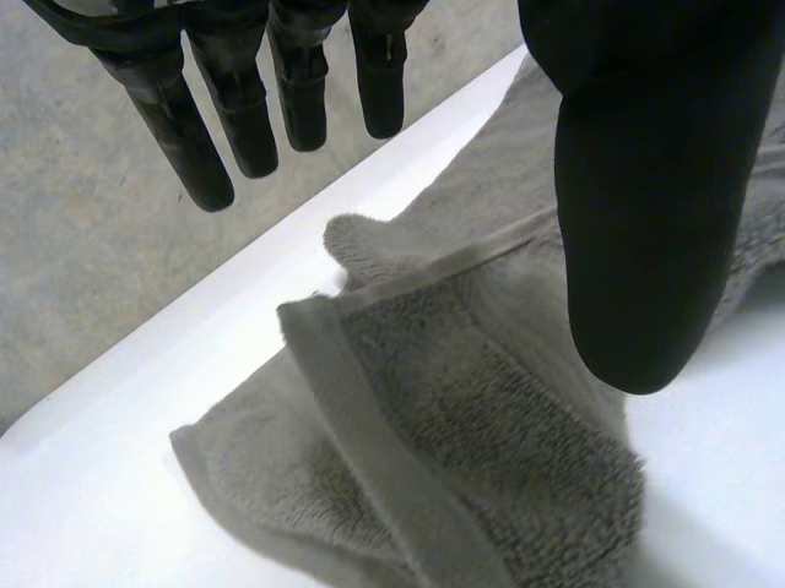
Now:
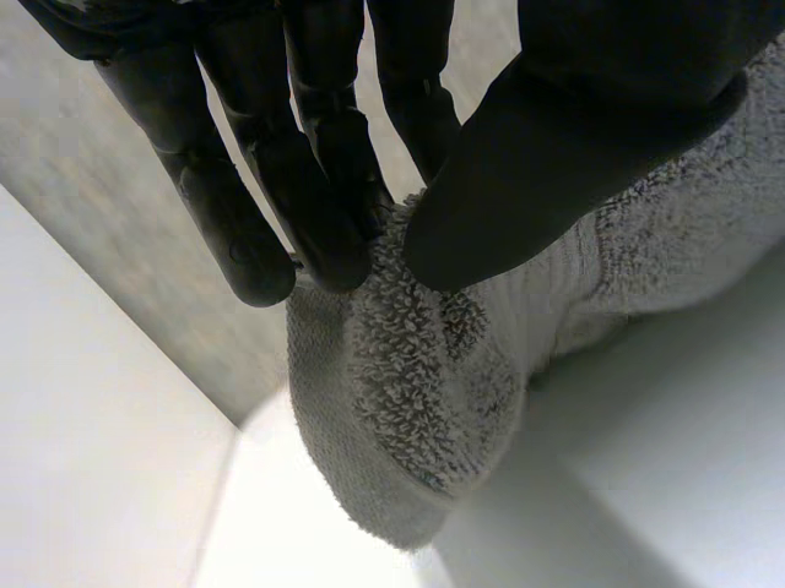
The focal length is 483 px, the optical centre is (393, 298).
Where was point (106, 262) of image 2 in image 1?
out of view
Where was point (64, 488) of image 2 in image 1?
out of view
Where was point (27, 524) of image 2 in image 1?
out of view
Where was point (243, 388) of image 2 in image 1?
[2, 390]
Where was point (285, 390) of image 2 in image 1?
[61, 389]
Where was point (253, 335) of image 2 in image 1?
[12, 324]
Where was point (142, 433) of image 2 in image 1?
out of view
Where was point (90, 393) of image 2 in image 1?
out of view
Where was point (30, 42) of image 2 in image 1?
out of view
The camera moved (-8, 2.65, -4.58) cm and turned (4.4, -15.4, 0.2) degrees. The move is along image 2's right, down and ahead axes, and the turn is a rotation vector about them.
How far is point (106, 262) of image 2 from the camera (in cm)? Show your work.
Match in image 1: out of view, so can't triangulate
Depth ≈ 65.4 cm
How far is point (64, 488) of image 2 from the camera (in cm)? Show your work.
Match in image 1: out of view, so can't triangulate
Depth ≈ 39.4 cm
